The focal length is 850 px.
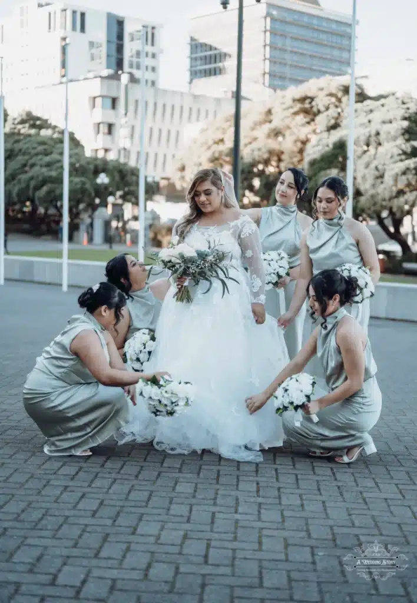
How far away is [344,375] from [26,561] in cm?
283

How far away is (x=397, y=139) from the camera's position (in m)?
36.3

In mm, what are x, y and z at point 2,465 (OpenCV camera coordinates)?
(-1457, 1161, 5996)

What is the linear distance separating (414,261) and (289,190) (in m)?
33.0

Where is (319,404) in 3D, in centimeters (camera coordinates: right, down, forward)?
(79, 73, 601)

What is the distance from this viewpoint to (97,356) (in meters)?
5.98

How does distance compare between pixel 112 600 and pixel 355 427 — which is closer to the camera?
pixel 112 600

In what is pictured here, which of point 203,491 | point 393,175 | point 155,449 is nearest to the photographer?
point 203,491

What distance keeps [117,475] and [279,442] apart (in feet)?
4.79

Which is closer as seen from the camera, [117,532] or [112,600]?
[112,600]

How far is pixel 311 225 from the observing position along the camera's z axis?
7.35 m

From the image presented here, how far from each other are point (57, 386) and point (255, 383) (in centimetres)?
150

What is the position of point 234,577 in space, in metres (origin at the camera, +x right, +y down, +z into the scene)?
(0.12, 1.31, 4.03)

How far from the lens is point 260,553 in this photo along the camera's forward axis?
14.3 feet

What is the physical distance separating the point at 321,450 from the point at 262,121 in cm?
4257

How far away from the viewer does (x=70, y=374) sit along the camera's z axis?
6168 mm

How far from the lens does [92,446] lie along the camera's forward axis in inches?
247

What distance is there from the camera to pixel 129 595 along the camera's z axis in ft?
12.4

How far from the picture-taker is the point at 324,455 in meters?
6.43

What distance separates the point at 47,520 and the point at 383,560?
1870mm

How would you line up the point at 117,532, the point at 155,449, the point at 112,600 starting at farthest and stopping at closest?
the point at 155,449
the point at 117,532
the point at 112,600

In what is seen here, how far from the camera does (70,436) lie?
20.5 feet

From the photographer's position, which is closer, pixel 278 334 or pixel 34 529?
pixel 34 529
